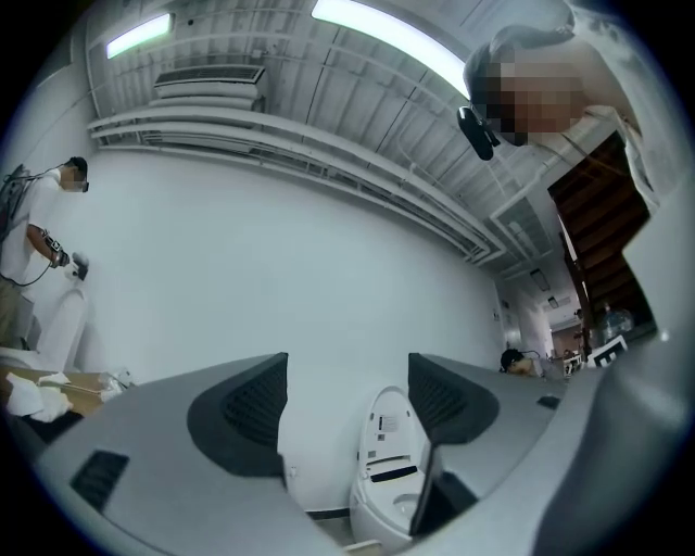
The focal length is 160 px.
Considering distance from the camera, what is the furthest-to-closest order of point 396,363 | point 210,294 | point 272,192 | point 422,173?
point 422,173 → point 272,192 → point 396,363 → point 210,294

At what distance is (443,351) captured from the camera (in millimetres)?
1228

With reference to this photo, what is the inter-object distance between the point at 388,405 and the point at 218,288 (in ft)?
4.033

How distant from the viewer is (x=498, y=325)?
180.6 centimetres

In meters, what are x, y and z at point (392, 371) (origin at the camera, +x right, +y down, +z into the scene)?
(0.288, 0.644, 0.994)

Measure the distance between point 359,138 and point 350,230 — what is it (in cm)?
91.5

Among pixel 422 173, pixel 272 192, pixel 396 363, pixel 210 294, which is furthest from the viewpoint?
pixel 422 173

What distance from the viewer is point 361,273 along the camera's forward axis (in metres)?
1.223

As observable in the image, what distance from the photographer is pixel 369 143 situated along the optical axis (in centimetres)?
130.4

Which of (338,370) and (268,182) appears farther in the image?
(268,182)

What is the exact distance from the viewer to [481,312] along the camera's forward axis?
170.6cm

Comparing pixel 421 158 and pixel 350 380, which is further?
pixel 421 158

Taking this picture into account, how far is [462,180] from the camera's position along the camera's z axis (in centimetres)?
141.8

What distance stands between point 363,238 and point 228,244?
40.35 inches

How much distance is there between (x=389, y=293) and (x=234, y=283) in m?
1.068

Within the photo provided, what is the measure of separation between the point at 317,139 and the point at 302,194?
481mm

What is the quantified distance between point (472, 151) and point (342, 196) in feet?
4.543

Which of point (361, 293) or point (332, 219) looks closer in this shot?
point (361, 293)

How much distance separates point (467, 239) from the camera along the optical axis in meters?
1.896

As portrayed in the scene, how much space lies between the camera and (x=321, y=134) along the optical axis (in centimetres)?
98.7

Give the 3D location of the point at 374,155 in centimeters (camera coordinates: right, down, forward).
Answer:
(19.1, -94.6, 110.6)

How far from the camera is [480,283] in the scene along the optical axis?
1.956 metres

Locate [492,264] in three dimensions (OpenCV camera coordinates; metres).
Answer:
(2.448, -0.208, 2.289)
